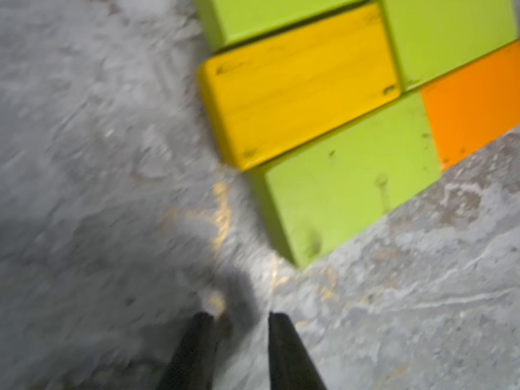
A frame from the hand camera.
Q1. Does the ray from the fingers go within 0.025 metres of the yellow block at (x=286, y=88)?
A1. No

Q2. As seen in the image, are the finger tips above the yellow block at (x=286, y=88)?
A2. No.

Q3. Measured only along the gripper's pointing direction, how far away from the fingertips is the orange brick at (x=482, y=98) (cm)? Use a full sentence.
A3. The approach depth from the fingertips to the orange brick at (x=482, y=98) is about 4.9 centimetres.

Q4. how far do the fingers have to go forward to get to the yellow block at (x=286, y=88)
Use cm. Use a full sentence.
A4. The along-axis distance from the fingertips to the yellow block at (x=286, y=88) works out to 2.7 centimetres.

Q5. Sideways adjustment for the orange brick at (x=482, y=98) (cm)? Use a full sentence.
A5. In the left-right direction, the orange brick at (x=482, y=98) is displaced from the claw by 8.5 centimetres right.

